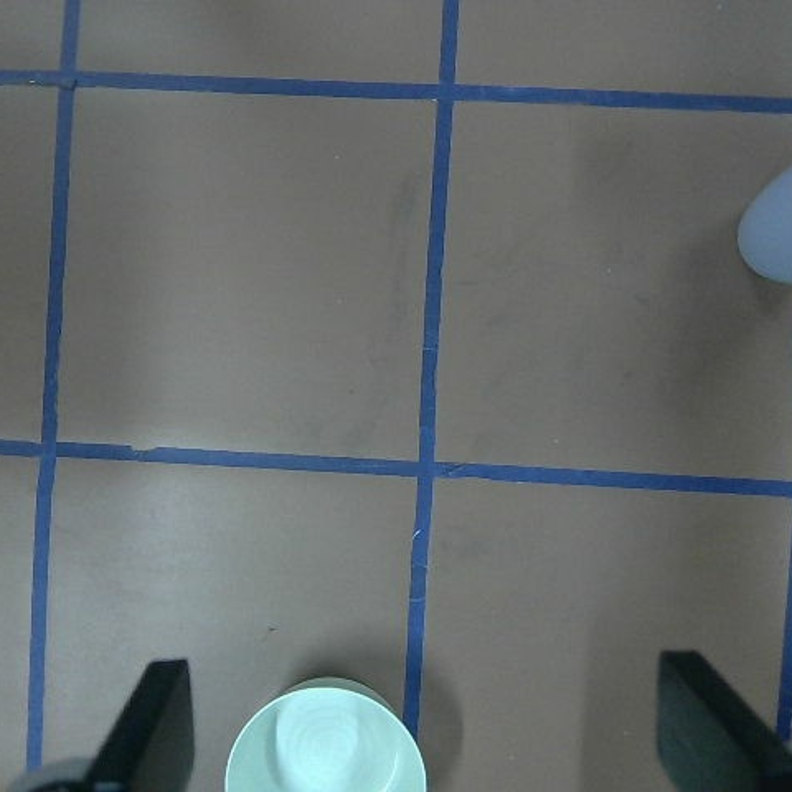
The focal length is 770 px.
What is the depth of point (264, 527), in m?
0.482
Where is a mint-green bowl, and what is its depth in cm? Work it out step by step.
Pixel: (325, 744)
Edge pixels: (238, 735), (410, 735)
Size in the image = 410 − 238 = 172 px
Real size ≈ 10.0 cm
Distance from the camera = focal length × real size ÷ size in the image = 770 × 10.0 ÷ 172 = 44.8 cm
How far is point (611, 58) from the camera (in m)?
0.464
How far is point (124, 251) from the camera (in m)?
0.481
